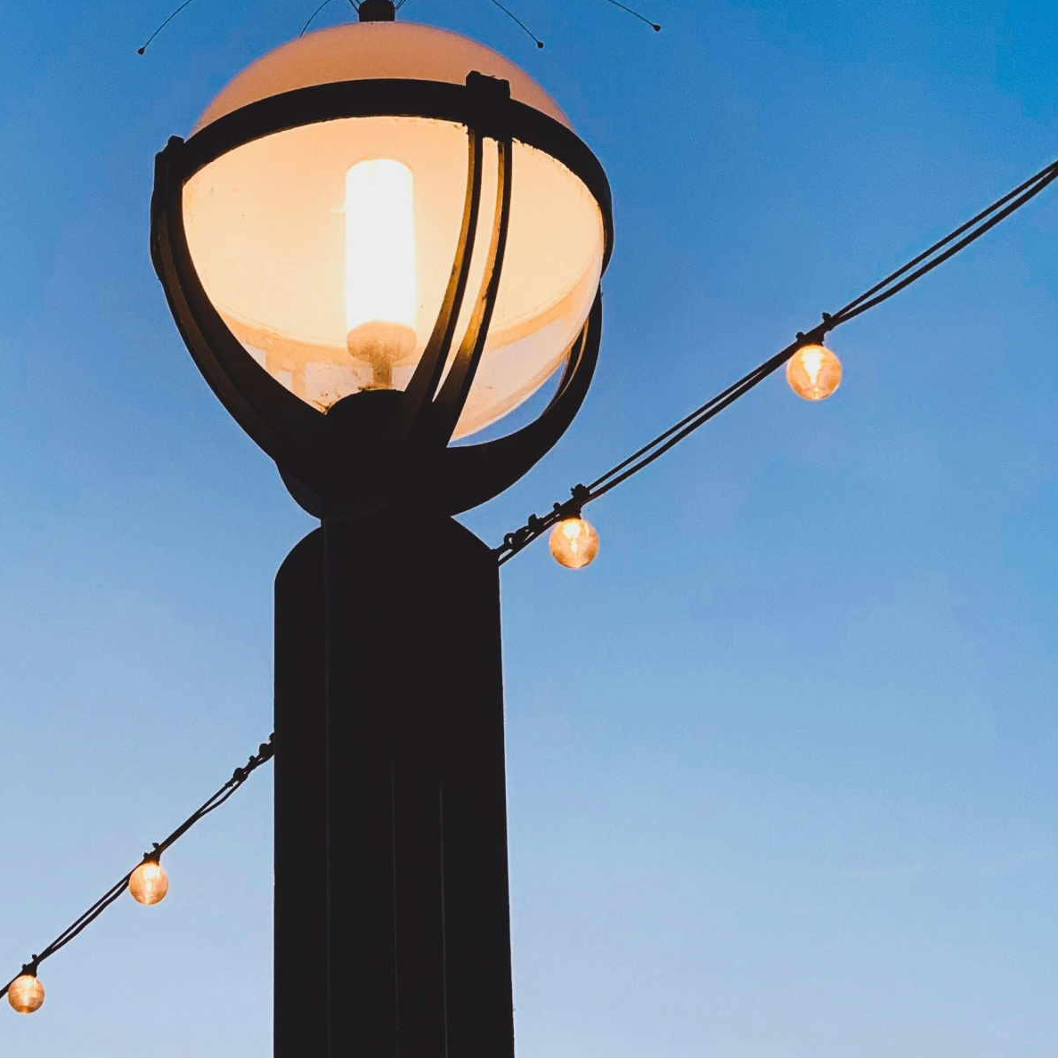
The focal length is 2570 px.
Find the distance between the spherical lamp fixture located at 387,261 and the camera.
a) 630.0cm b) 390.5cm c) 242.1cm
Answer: c
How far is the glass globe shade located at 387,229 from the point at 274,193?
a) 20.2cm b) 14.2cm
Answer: b
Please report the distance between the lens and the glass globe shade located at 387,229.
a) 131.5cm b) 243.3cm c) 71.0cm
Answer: b
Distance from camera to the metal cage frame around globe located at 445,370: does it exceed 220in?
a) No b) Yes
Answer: a
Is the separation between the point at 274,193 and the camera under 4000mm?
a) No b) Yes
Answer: b
